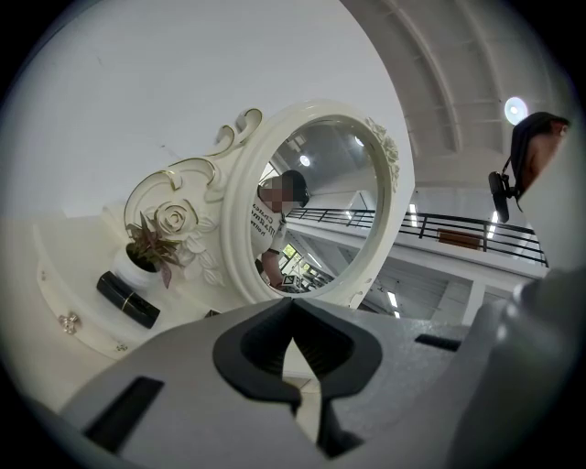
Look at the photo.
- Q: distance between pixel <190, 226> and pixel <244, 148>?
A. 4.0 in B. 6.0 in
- B. 6.0 in
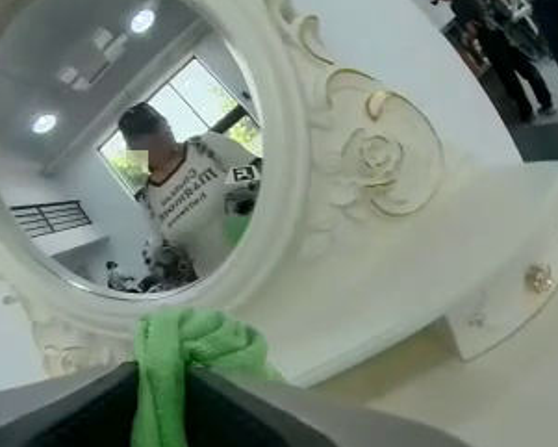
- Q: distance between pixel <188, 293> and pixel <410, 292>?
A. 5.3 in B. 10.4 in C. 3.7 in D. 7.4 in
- B. 10.4 in
